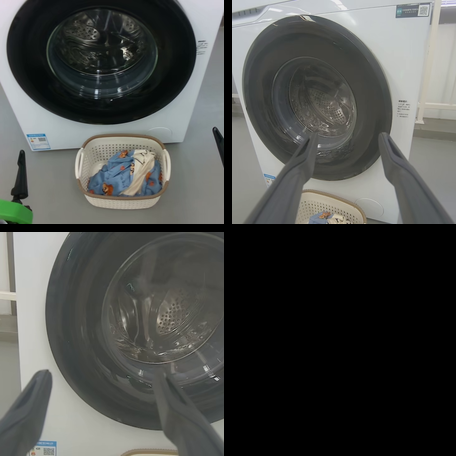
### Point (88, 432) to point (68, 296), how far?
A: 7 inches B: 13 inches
B

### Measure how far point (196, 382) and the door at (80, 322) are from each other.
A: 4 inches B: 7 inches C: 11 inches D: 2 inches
C

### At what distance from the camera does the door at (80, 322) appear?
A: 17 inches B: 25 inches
A

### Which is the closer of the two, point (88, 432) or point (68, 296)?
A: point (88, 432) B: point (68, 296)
B

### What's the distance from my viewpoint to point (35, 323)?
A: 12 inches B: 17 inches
B

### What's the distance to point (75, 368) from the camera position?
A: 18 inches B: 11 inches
A

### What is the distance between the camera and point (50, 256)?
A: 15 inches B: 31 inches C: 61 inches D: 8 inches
A

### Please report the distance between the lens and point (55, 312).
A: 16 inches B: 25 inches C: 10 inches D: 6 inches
A

